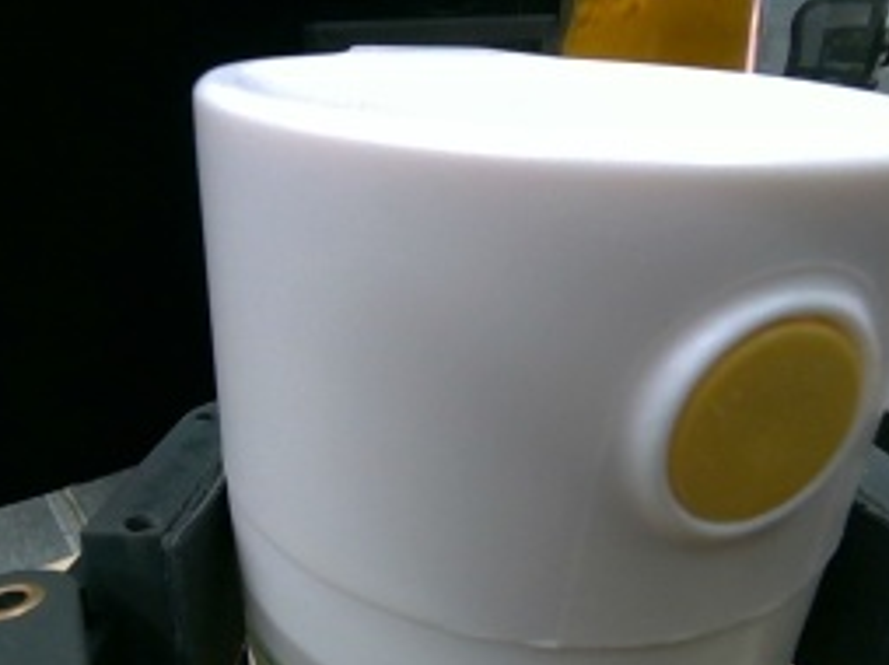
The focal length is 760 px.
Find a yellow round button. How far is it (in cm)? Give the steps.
Location: (761, 425)
Endpoints: (681, 503), (849, 334)
Apparent size = √((849 - 681)² + (503 - 334)²) = 238 px
True size ≈ 1.6 cm
Depth = focal length × true size / apparent size = 760 × 1.6 / 238 = 5.1 cm
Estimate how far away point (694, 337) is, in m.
0.049
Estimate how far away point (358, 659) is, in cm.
6.6
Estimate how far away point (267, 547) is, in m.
0.069
